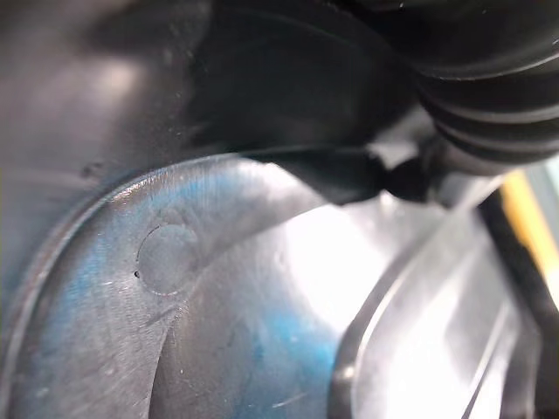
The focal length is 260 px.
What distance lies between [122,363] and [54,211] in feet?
0.148

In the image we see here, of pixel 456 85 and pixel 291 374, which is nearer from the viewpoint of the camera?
pixel 456 85

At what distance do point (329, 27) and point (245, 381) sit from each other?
108 mm

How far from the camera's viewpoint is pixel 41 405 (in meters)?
0.062

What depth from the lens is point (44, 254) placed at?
0.227 ft

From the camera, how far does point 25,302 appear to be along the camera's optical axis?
0.066 meters

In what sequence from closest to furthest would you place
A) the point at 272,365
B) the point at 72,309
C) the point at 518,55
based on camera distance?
the point at 518,55 < the point at 72,309 < the point at 272,365

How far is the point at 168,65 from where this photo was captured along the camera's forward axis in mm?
68

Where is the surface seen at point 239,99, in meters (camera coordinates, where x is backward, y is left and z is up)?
(-0.080, 0.015, 0.036)

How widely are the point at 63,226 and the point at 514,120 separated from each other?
0.113 meters

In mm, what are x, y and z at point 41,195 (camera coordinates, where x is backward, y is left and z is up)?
(-66, 63, 5)

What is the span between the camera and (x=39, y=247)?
68 mm

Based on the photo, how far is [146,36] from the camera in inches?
2.43

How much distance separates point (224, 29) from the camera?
0.203 ft

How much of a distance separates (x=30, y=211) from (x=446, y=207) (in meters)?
0.134

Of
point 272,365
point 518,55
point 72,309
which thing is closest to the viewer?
point 518,55

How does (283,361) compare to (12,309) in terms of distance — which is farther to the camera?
(283,361)

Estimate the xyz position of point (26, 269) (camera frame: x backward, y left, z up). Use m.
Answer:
(-0.066, 0.067, -0.013)

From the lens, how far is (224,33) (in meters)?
0.063

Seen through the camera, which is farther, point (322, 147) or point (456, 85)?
point (322, 147)

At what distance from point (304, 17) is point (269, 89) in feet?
0.072

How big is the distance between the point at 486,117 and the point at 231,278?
8.7 cm

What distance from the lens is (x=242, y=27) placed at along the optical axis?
0.203 feet
